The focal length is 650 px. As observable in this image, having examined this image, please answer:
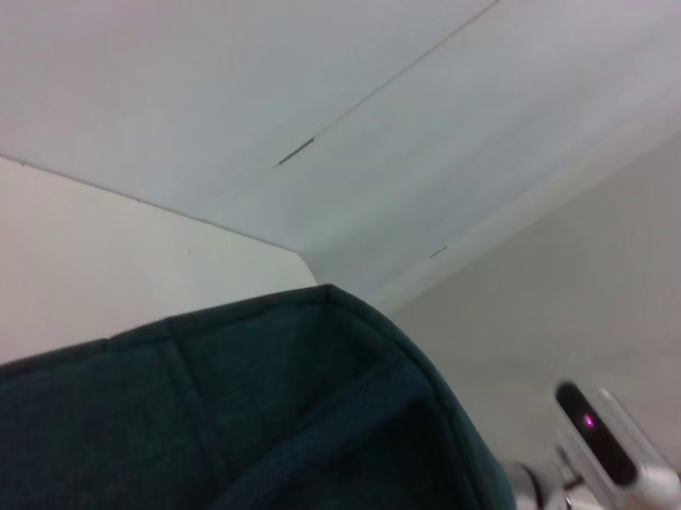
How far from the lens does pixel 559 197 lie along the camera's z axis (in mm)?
1430

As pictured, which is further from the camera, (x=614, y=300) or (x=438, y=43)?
(x=614, y=300)

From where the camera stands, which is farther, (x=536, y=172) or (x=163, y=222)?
(x=536, y=172)

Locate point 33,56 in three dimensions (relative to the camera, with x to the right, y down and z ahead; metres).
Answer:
(-0.173, -0.116, 0.377)

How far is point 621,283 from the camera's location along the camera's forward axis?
4.894ft

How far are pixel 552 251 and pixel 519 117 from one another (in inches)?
30.13

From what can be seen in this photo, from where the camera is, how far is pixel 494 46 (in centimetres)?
64.2

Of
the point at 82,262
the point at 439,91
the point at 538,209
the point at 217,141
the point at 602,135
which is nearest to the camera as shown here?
the point at 82,262

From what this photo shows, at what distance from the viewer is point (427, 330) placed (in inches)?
63.64

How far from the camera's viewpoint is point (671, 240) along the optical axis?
1461 mm

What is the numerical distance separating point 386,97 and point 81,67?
30.6 cm

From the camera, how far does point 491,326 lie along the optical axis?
62.00 inches

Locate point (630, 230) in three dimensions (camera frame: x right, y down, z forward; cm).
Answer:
(67.7, -6.4, 149.2)

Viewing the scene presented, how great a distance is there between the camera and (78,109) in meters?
0.43

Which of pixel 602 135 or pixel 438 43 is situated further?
pixel 602 135

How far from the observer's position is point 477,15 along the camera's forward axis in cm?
57.6

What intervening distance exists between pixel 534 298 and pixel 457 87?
3.193ft

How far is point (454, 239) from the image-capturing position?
1.28 metres

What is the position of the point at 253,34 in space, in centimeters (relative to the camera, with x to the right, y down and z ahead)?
(-5.5, -15.5, 45.2)

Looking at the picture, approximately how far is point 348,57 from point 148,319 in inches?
10.34

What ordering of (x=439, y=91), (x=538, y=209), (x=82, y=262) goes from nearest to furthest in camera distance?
(x=82, y=262) → (x=439, y=91) → (x=538, y=209)

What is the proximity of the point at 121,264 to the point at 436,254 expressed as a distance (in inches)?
35.86

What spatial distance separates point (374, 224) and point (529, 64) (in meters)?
0.32
